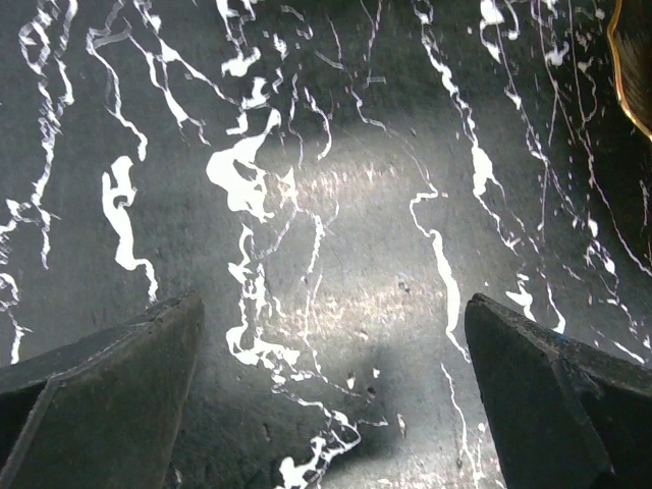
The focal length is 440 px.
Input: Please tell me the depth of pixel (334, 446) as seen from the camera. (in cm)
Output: 18.0 centimetres.
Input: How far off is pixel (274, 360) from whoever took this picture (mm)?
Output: 187 millimetres.
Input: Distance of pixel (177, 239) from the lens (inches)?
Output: 7.7 inches.
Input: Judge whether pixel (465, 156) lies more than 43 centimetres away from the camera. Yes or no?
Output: No.
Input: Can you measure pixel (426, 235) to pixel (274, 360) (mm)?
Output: 93 millimetres.
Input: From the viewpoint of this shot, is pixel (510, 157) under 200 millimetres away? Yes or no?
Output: No.
